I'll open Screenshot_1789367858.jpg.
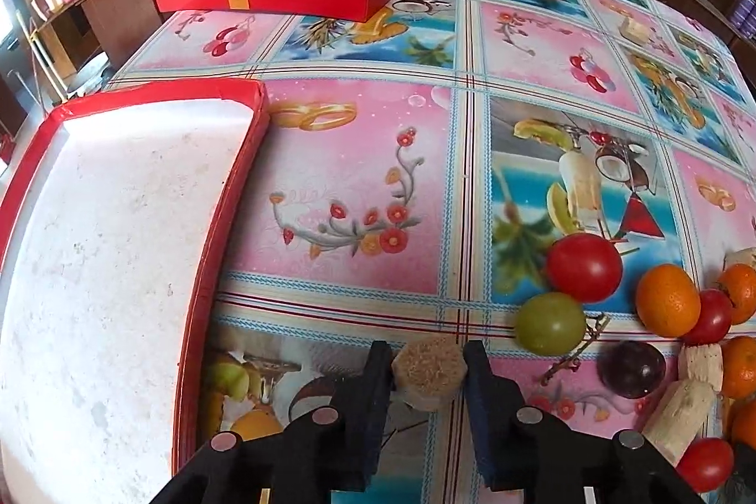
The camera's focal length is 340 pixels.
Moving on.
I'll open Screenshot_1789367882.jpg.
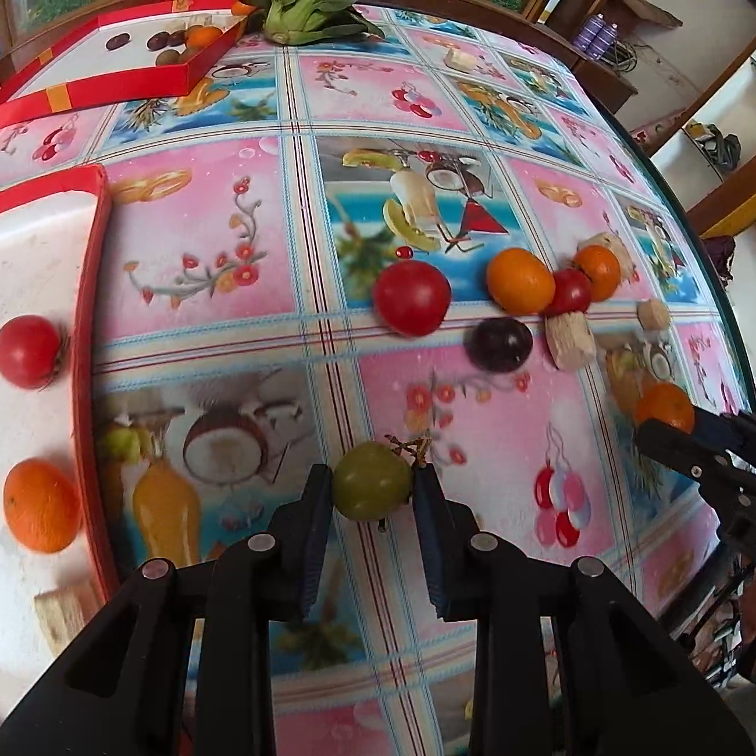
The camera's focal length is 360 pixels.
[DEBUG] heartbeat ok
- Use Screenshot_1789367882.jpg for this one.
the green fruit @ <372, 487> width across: 2.7cm
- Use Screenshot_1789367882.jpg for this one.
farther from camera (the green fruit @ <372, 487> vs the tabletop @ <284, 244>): The tabletop
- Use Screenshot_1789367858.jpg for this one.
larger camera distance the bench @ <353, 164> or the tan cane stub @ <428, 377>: The bench
